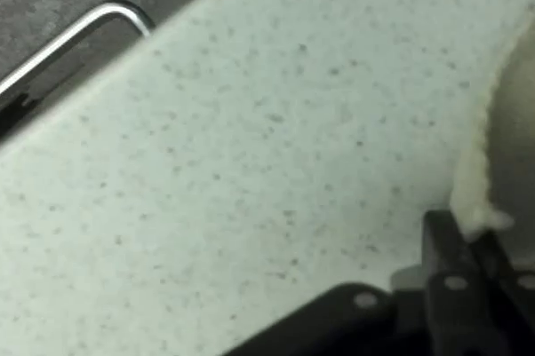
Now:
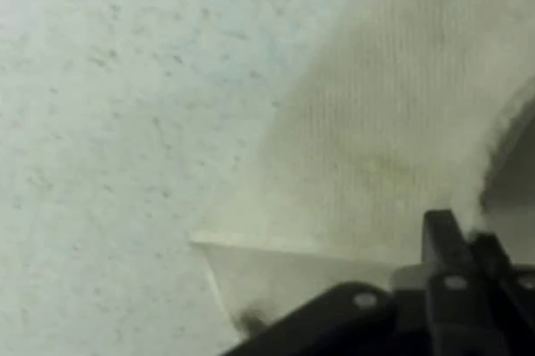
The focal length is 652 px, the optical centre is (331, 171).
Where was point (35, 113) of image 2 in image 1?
[211, 340]
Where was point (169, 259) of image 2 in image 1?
out of view
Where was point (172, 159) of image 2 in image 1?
hidden
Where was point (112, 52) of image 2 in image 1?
[290, 258]
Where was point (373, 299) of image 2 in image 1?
on the gripper
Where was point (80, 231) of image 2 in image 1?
out of view
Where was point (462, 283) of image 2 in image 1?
on the gripper
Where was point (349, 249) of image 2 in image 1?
out of view
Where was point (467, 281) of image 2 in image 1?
on the gripper
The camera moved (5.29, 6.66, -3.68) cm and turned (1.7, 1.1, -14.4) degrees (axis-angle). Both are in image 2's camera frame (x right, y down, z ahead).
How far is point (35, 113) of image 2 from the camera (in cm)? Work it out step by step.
Match in image 1: (211, 340)
Lens distortion: small
With the camera's turn undone = (211, 340) rotated by (-1.7, -1.1, 14.4) degrees = (156, 324)
Disparity in y = 324 − 113 = 211 px
Pixels from centre = 324 − 171 = 153 px
Depth = (focal length × move down − pixels from centre × move ahead) ÷ disparity = (652 × 6.66 − 153 × (-3.68)) ÷ 211 = (4342.32 − (-563.04)) ÷ 211 = 4905.36 ÷ 211 = 23.2 cm
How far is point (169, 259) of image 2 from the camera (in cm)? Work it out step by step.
Match in image 1: out of view, so can't triangulate
Depth by eye ≈ 25.4 cm
